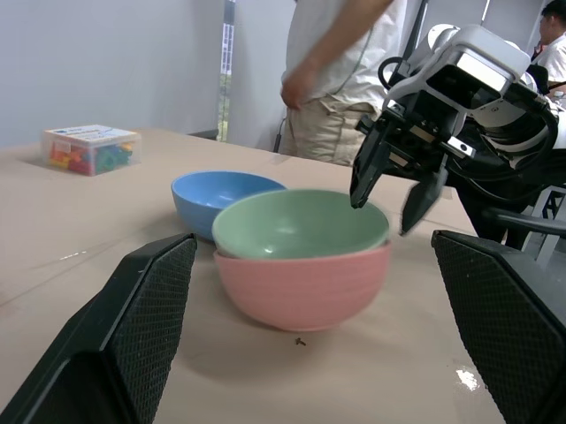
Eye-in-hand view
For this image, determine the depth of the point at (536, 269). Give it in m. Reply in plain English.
Measured from the camera, the point at (536, 269) is 0.069 m away.
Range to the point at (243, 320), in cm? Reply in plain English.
The point at (243, 320) sits 27.0 cm from the camera.
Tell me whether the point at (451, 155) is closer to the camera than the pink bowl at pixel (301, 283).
No
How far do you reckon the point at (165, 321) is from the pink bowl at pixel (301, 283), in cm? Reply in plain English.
A string stretched from the point at (165, 321) to the pink bowl at pixel (301, 283) would measure 14.0 cm.
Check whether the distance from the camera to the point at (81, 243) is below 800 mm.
Yes
